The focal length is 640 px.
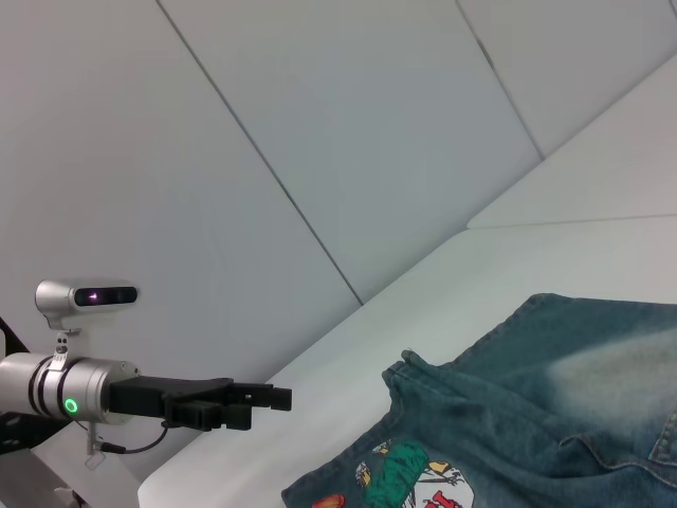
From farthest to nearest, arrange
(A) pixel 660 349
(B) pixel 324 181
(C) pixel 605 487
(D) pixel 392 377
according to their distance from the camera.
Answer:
1. (B) pixel 324 181
2. (D) pixel 392 377
3. (A) pixel 660 349
4. (C) pixel 605 487

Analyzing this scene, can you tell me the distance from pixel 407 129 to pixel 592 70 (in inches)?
13.62

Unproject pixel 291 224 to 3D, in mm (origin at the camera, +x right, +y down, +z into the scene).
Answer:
(-76, -44, 918)

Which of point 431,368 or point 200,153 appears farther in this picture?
point 200,153

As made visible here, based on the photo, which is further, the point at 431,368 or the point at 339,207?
the point at 339,207

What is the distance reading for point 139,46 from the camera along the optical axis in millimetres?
813

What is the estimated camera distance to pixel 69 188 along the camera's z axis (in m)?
0.808

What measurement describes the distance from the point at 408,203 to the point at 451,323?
30.0 centimetres

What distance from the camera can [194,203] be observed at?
2.838ft

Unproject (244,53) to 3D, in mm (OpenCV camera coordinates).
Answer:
(-133, -270, 861)

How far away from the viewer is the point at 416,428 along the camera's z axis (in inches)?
20.91

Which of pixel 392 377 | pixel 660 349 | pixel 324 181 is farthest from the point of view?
pixel 324 181

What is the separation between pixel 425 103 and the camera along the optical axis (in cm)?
96.4

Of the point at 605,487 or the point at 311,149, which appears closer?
the point at 605,487

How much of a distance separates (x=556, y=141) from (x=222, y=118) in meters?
0.546

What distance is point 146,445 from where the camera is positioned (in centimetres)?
90.2

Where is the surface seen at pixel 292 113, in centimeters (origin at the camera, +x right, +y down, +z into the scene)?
(-7.3, -19.8, 89.6)

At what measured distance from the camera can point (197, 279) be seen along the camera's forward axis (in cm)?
88.2

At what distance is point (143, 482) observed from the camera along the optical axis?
89.6 centimetres

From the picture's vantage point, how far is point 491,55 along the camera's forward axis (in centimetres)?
99.0

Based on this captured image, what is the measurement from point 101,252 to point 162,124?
0.184 meters

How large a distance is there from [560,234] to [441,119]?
0.993 feet

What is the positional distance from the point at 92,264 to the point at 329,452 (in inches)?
16.28
